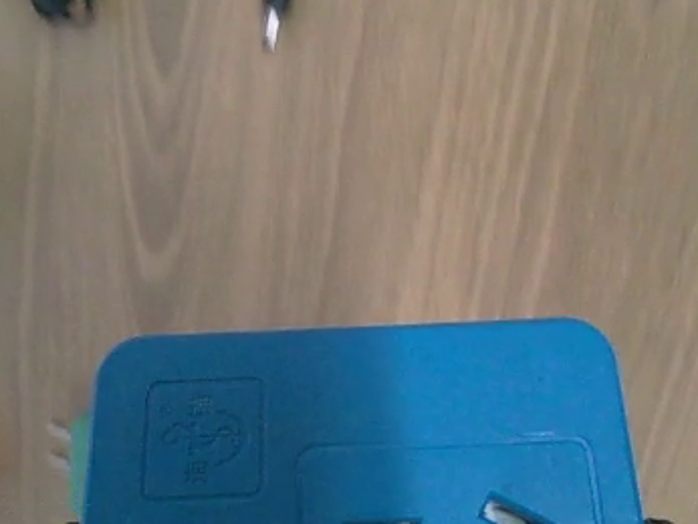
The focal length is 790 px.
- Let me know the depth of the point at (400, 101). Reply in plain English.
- The point at (400, 101) sits about 228 mm away.
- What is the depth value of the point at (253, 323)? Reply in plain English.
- I'd estimate 263 mm.
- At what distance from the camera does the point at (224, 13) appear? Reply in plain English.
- I'd estimate 242 mm.
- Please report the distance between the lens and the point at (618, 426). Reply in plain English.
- Looks like 83 mm.
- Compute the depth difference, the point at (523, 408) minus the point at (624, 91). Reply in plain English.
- Depth difference is -121 mm.
